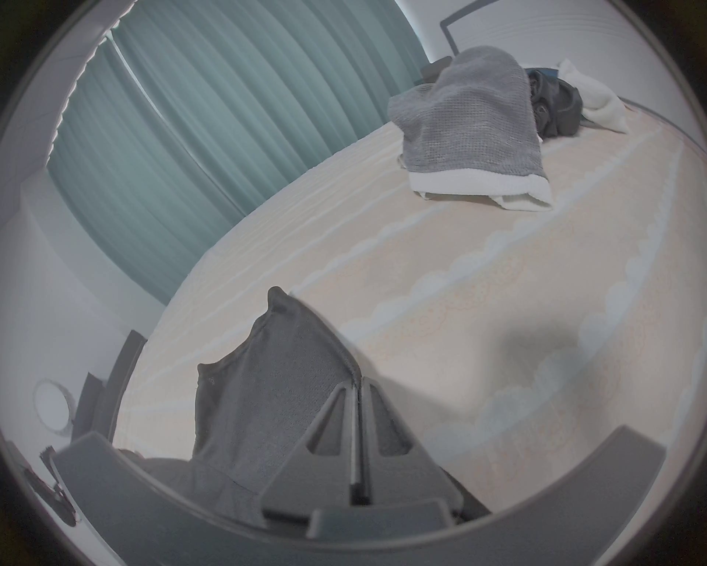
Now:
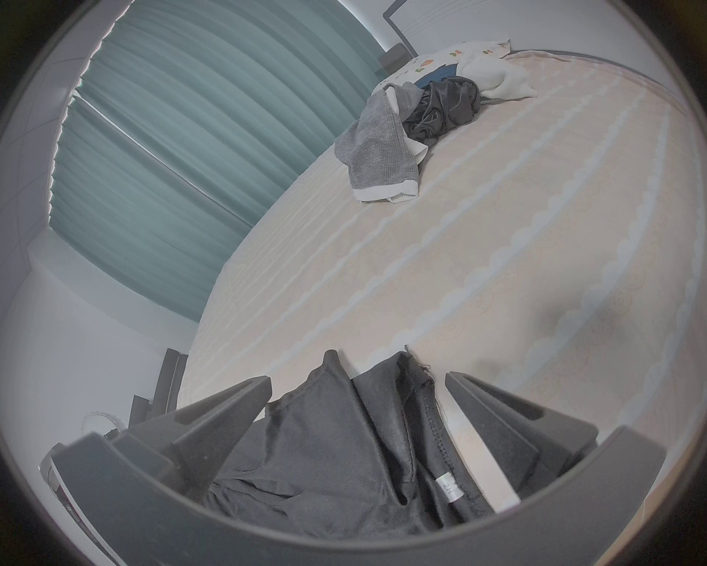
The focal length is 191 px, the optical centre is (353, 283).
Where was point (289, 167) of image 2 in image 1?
[301, 160]
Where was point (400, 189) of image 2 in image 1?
[523, 187]
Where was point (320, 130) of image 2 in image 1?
[343, 129]
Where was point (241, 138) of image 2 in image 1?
[257, 117]
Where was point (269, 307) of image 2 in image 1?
[224, 345]
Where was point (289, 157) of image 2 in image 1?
[304, 149]
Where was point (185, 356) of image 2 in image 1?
[145, 340]
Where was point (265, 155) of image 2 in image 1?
[278, 141]
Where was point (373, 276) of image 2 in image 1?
[504, 383]
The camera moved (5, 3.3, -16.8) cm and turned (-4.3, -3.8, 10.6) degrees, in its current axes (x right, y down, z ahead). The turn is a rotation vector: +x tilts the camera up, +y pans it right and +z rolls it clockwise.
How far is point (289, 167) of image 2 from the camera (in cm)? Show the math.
In image 1: (301, 160)
Lens distortion: too large to triangulate
Depth ≈ 126.9 cm
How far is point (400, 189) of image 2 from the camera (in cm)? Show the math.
In image 1: (523, 187)
Lens distortion: too large to triangulate
Depth ≈ 25.8 cm
